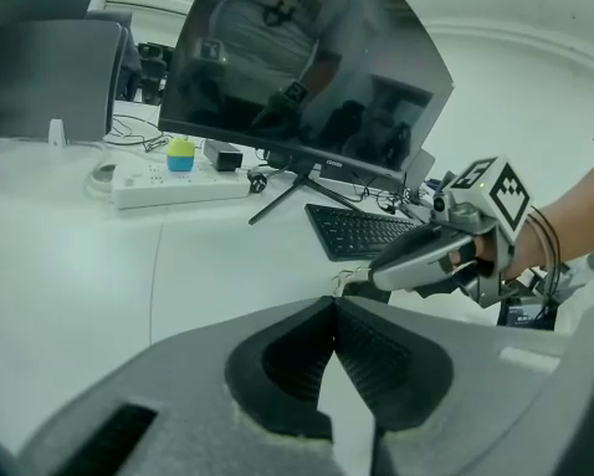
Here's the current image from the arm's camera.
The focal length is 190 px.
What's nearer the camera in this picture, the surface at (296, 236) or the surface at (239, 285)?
The surface at (239, 285)
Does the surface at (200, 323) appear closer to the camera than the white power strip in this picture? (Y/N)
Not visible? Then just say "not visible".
Y
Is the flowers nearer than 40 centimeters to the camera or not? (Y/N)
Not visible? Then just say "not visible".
not visible
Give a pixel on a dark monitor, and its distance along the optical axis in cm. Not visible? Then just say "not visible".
(307, 66), 20.0 centimeters
